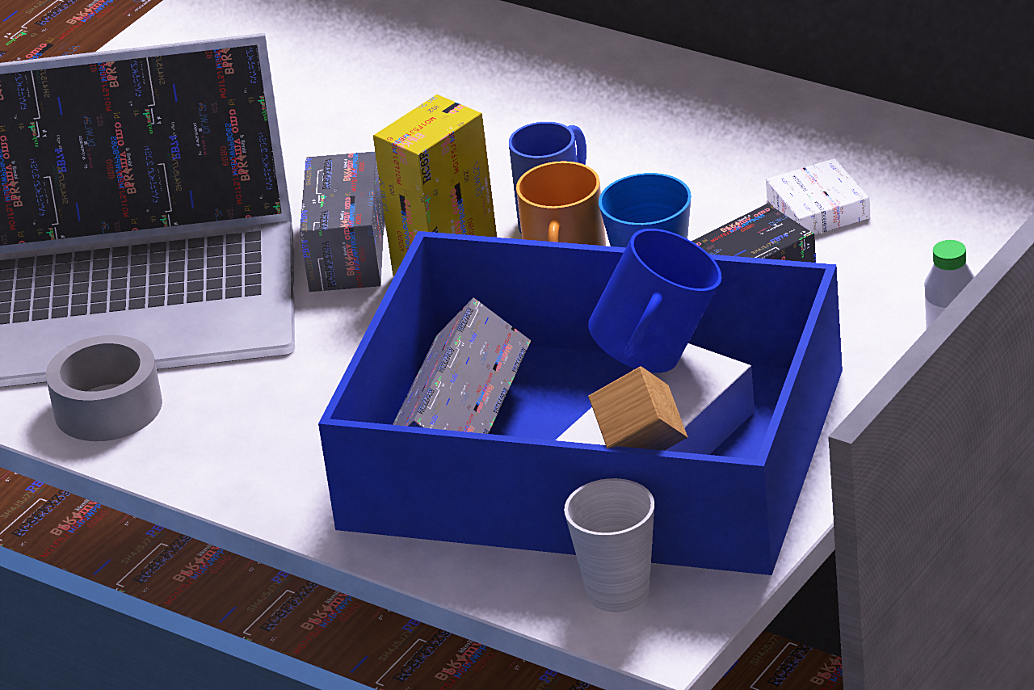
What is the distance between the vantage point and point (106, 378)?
3510 mm

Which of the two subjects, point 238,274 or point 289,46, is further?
point 289,46

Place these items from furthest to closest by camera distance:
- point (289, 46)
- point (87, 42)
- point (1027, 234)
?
point (87, 42) → point (289, 46) → point (1027, 234)

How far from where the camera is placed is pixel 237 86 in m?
3.629

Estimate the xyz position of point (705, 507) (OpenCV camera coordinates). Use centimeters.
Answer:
(16.2, 14.0, 316.6)

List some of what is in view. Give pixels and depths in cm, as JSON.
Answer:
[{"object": "cube", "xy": [637, 413], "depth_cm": 315.6}]

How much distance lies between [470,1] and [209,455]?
32.17 inches

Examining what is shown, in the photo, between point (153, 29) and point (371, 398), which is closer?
point (371, 398)

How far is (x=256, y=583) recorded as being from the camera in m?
4.510

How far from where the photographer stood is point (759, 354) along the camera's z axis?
11.236 feet

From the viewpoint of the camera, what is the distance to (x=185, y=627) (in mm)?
2889

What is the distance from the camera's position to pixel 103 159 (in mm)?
3655

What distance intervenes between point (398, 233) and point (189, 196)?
0.786 feet

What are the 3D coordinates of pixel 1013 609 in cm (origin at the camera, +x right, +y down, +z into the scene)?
(42.3, 22.6, 314.7)

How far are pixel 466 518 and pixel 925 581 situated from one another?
18.37 inches

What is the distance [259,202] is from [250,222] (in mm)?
24

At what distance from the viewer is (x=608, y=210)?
11.603 feet

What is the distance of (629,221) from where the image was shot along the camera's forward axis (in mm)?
3564
